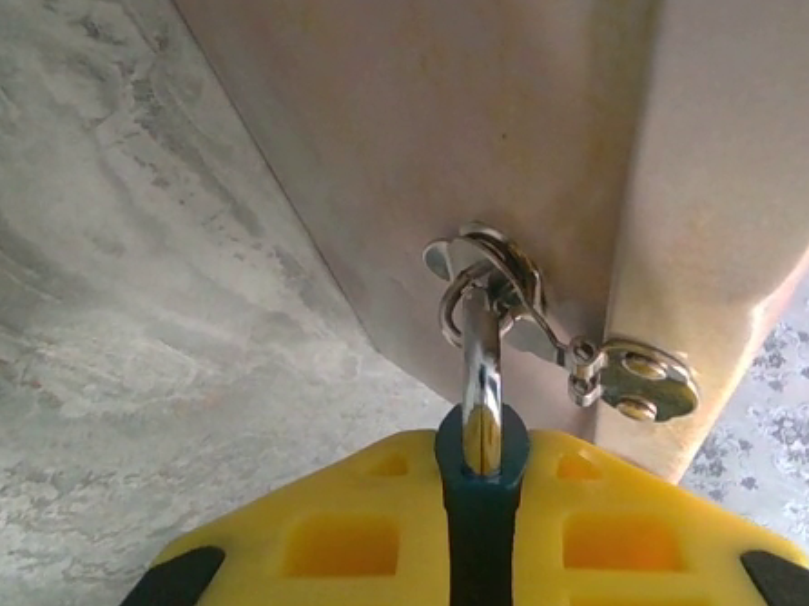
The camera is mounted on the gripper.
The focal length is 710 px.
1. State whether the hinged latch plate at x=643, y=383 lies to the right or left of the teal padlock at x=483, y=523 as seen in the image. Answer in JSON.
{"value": "right"}
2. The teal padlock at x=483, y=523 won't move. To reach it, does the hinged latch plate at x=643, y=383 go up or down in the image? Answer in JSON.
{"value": "down"}
